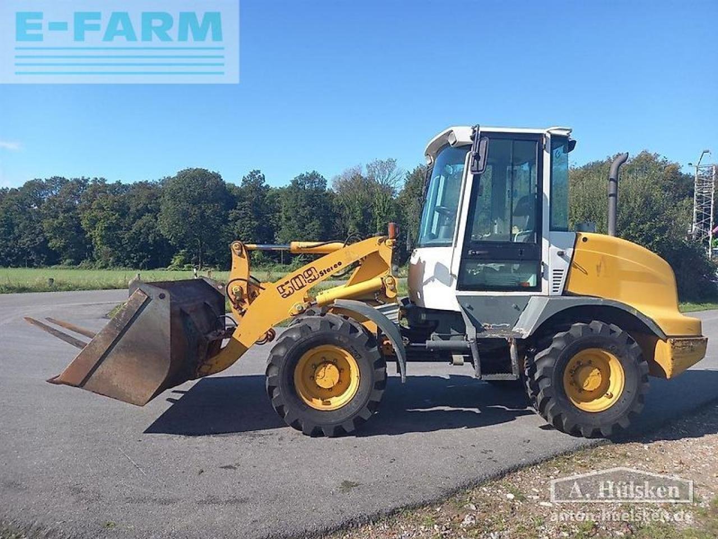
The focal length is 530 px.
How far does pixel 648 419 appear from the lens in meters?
5.66

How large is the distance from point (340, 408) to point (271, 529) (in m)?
1.81

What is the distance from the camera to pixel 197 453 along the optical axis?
14.9 ft

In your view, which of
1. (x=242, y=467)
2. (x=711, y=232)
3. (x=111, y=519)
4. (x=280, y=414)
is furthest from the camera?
(x=711, y=232)

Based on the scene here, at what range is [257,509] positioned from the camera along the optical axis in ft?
11.7

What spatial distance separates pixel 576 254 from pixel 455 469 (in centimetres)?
254

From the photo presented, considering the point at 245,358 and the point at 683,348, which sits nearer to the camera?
the point at 683,348

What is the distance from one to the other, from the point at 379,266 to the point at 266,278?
3232mm

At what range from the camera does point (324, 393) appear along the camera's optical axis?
5191 millimetres

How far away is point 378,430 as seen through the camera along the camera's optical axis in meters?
5.21

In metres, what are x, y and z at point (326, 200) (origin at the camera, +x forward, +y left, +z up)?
(49.78, 3.04, 6.48)

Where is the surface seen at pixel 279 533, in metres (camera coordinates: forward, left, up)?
(3.26, 0.49, -1.63)

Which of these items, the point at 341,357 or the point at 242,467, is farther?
the point at 341,357

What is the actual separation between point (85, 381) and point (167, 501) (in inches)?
66.1

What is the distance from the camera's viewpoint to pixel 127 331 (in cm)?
480

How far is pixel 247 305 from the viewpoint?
5.86 m

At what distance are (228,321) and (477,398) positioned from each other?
11.9 feet

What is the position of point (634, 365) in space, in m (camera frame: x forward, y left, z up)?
(5.08, -2.65, -0.92)

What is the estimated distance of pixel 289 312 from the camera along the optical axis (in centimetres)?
554

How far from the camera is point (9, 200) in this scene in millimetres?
66875

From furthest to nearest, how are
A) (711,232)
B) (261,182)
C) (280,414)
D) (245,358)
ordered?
1. (261,182)
2. (711,232)
3. (245,358)
4. (280,414)

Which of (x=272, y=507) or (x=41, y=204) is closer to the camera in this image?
(x=272, y=507)

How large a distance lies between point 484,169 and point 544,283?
1337 millimetres
